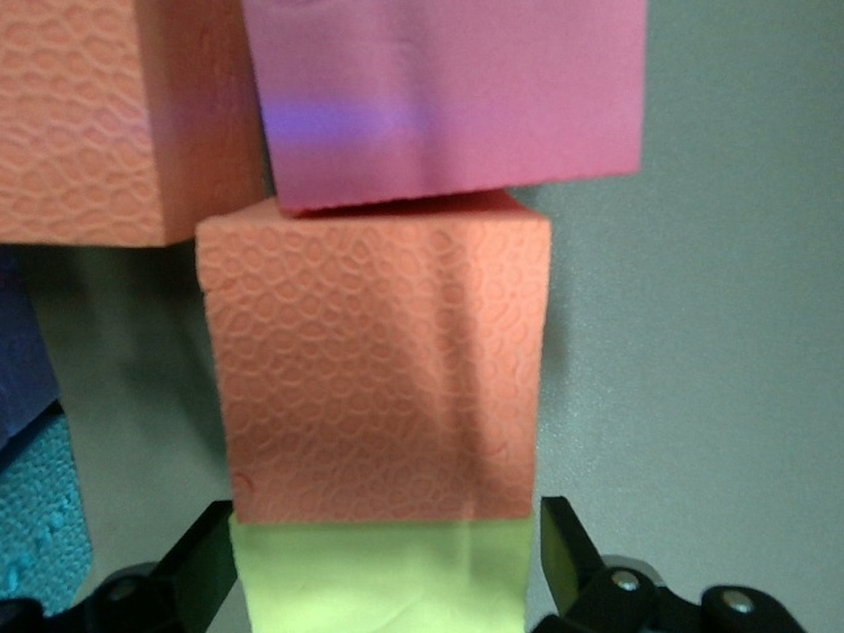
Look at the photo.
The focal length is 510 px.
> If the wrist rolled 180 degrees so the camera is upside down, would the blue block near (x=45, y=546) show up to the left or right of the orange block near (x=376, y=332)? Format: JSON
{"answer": "right"}
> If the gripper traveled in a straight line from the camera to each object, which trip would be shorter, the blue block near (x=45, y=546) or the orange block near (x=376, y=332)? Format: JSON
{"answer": "the orange block"}
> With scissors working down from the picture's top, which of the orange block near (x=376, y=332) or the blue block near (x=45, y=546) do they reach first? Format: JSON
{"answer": "the orange block"}
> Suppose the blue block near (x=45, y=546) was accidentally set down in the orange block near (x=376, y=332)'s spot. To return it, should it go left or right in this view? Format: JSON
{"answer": "left"}
